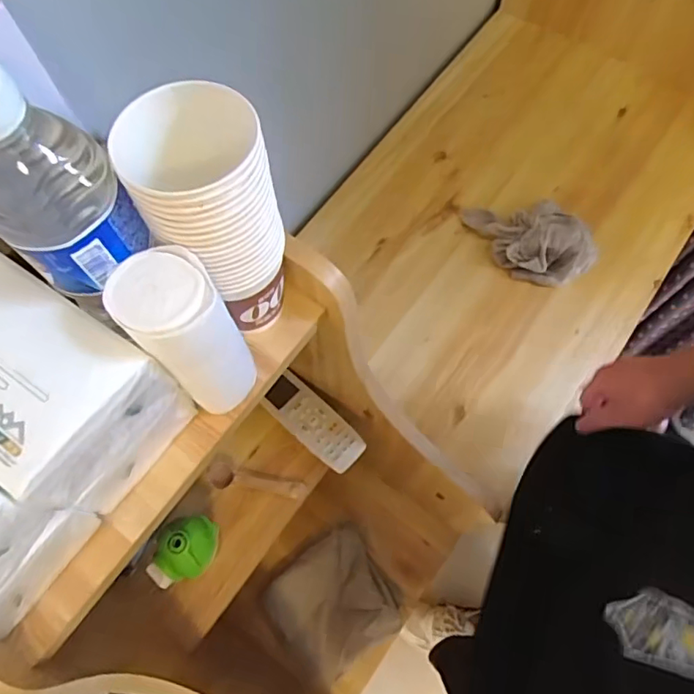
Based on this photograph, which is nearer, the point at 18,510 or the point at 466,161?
the point at 18,510

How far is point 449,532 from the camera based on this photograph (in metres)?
0.81

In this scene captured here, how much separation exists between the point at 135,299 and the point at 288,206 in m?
0.70

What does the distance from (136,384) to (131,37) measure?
2.066ft

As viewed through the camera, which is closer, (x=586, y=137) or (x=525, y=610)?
(x=525, y=610)

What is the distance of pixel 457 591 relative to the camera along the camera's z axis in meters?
1.26

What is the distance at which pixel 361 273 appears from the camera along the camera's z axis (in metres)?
0.79

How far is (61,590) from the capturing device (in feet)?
1.09

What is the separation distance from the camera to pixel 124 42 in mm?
720

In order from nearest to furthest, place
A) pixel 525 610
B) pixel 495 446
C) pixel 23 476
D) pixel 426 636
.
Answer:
pixel 23 476
pixel 525 610
pixel 495 446
pixel 426 636

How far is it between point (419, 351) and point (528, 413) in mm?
165

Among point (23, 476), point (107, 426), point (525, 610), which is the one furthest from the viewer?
point (525, 610)

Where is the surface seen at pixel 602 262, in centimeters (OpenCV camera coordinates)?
(37.3, -12.4, 80.6)

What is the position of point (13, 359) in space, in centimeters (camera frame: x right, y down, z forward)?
(-17.1, 0.7, 27.2)

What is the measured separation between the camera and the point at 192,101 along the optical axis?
0.900 feet

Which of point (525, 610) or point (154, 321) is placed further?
point (525, 610)

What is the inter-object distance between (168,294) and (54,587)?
0.691ft

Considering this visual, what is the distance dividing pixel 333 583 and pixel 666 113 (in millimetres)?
933

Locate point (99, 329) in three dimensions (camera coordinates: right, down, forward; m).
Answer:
(-0.133, -0.010, 0.287)

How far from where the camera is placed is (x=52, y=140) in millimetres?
233

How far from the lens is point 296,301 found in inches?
16.20

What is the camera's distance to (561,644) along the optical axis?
444mm

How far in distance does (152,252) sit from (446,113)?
783 mm
